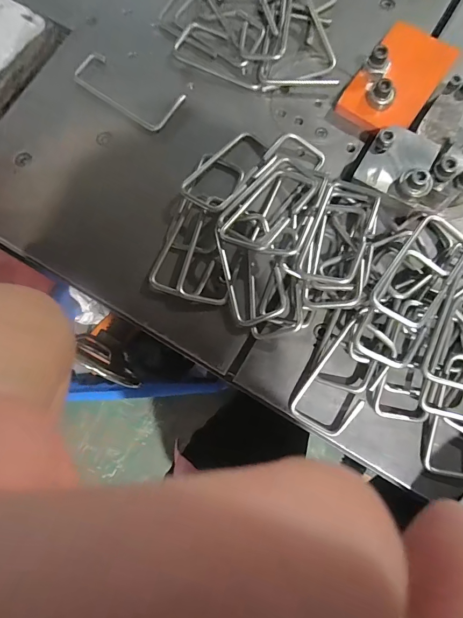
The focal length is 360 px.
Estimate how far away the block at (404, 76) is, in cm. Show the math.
Opposite edges: (429, 34), (360, 129)
Physical span: about 12.3 cm
Span in the image = sqrt((429 - 360)^2 + (129 - 34)^2) = 117 px
Distance from the camera = focal length * physical span / span in the image = 360 * 12.3 / 117 = 37.8 cm
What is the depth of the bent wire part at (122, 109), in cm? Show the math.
Opposite edges: (75, 69), (172, 116)
Physical span: about 11.6 cm
Span in the image = sqrt((172 - 75)^2 + (116 - 69)^2) = 108 px
Distance from the camera = focal length * physical span / span in the image = 360 * 11.6 / 108 = 38.7 cm
